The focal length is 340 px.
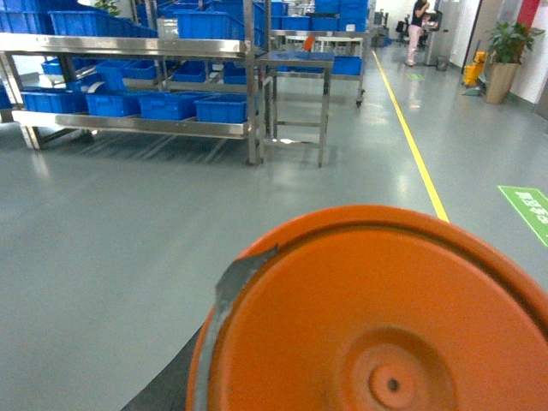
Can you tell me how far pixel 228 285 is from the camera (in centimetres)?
10.6

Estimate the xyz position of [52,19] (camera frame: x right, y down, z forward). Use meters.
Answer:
(-1.525, -1.304, 2.298)

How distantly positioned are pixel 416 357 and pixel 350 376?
0.019m

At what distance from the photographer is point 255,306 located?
4.01 inches

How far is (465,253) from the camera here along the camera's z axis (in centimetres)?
9.4

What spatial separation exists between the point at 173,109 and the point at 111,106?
1.709 feet

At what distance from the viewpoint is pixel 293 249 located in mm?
108

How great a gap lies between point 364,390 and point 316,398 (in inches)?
0.50

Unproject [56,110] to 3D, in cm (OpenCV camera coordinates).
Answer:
(-170.9, -78.5, 261.9)

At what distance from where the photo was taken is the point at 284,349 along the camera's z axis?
0.096 metres

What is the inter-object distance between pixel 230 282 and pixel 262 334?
0.061ft

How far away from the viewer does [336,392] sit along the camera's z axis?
0.295ft

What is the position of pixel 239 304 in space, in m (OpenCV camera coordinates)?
(-0.012, 0.027, 0.103)

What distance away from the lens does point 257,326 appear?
99 mm

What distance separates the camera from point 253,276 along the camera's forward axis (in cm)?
10.6

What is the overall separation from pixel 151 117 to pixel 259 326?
2784mm

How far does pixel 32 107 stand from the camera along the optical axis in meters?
2.651

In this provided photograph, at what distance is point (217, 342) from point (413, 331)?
0.055m
